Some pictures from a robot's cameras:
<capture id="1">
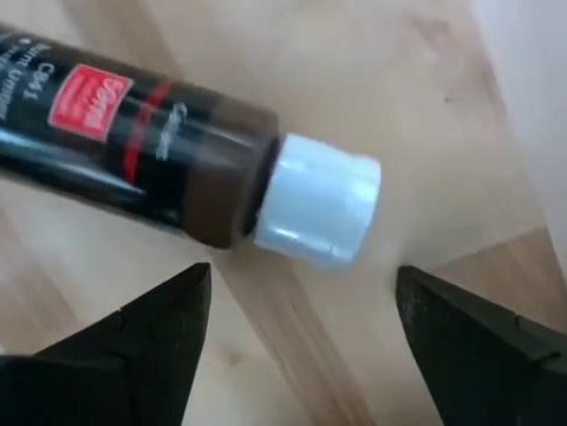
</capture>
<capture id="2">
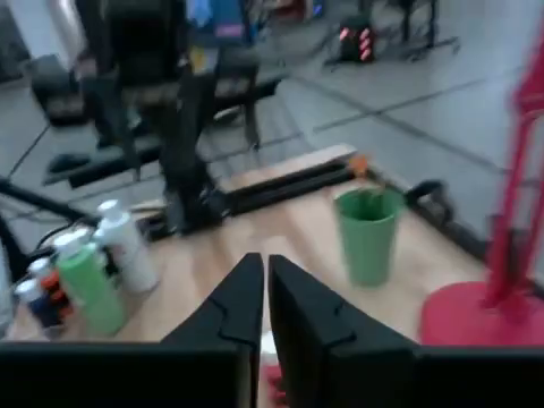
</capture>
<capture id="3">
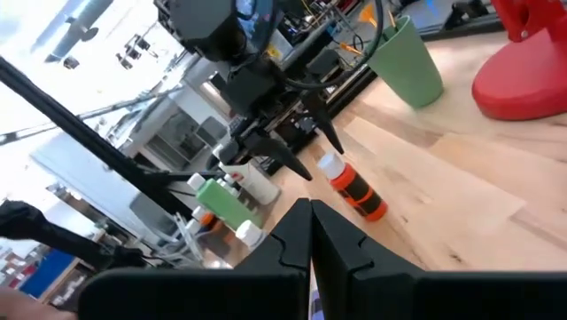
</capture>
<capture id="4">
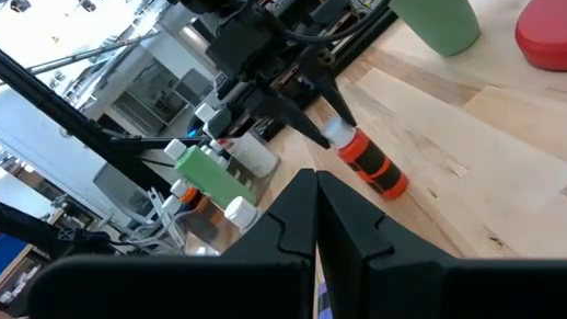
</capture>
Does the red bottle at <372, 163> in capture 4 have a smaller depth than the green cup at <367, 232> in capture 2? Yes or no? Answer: yes
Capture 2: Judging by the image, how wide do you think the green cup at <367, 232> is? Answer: about 0.070 meters
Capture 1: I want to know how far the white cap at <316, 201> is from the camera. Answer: about 0.083 meters
